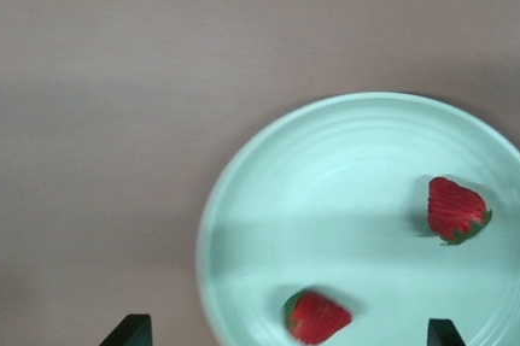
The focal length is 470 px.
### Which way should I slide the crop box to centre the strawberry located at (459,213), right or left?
right

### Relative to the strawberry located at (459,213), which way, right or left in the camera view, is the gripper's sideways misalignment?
left

